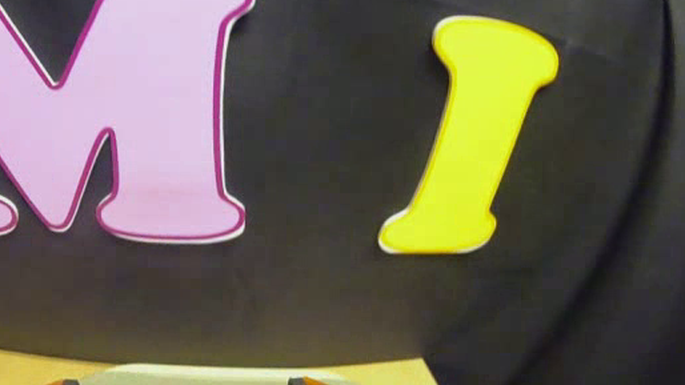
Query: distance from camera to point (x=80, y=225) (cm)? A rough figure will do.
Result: It's 37cm away.
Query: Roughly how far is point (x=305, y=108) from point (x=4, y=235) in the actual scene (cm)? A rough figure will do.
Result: They're about 35cm apart.
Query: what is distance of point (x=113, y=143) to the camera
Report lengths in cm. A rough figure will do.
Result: Roughly 34cm.
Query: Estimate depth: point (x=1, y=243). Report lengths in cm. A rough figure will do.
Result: 36cm, roughly.
